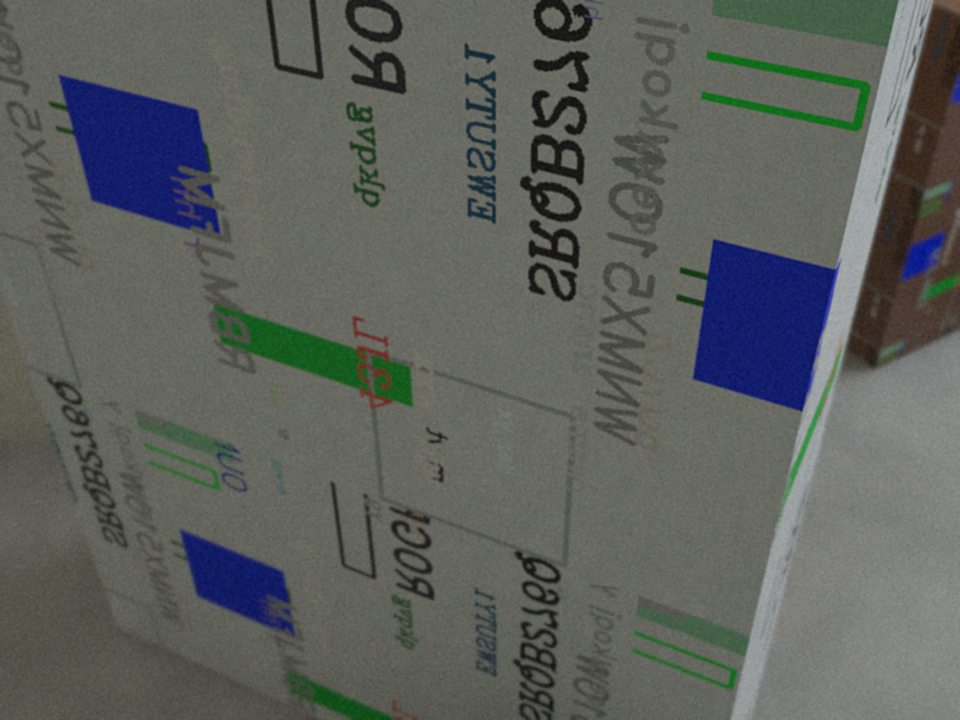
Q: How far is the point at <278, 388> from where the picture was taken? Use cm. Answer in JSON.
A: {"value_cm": 26.7}
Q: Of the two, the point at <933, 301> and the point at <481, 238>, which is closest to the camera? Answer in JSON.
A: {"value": "point at <481, 238>"}
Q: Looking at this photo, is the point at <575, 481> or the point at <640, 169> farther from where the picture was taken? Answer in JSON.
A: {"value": "point at <575, 481>"}
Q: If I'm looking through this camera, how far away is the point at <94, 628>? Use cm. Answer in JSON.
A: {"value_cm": 38.7}
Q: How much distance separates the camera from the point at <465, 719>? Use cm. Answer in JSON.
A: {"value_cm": 31.8}
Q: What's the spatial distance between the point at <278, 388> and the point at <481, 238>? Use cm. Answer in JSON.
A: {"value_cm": 7.8}
